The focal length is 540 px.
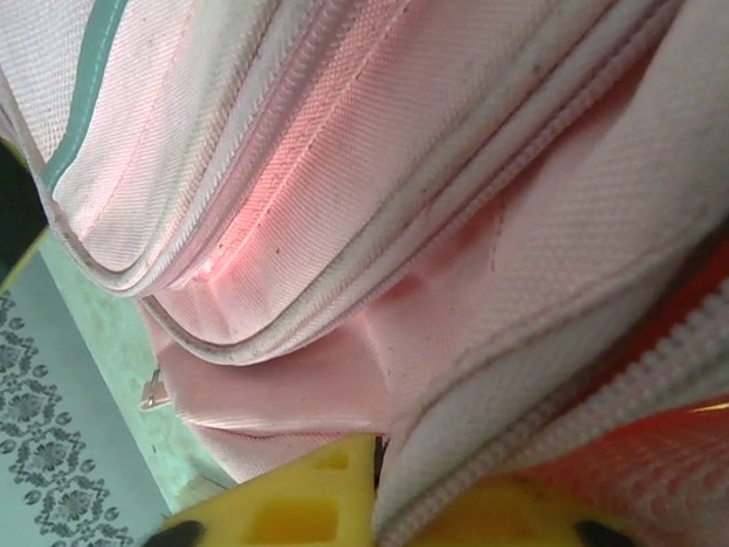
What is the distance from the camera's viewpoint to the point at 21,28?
15.0 cm

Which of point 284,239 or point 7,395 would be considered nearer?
point 284,239

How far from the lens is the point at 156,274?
0.480 ft

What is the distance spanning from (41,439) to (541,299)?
67.3cm

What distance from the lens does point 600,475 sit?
7.0 centimetres

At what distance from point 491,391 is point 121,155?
118 millimetres

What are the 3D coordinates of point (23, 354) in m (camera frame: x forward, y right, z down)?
(0.609, -0.375, 0.089)

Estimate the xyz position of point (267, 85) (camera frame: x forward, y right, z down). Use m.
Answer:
(0.096, -0.017, -0.034)

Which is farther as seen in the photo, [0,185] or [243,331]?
[0,185]

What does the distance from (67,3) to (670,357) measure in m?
0.150

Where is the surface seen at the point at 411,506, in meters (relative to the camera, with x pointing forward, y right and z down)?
(0.062, 0.005, 0.027)

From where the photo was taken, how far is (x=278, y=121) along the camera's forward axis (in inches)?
4.01

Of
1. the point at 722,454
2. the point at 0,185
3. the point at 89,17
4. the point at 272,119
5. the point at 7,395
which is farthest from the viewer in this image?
the point at 7,395

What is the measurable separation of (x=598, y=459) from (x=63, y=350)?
0.676m

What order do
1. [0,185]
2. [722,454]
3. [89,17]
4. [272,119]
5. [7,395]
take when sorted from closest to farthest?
[722,454], [272,119], [89,17], [0,185], [7,395]

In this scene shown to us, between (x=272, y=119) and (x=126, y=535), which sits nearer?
(x=272, y=119)

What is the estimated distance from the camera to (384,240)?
3.75 inches

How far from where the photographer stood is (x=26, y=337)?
2.017 feet

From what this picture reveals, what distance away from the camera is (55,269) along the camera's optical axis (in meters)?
0.581

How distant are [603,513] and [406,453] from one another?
0.085ft

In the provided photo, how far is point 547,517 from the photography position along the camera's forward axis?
63 mm

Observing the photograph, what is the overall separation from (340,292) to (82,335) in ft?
1.900

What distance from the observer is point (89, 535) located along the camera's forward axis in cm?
59.5
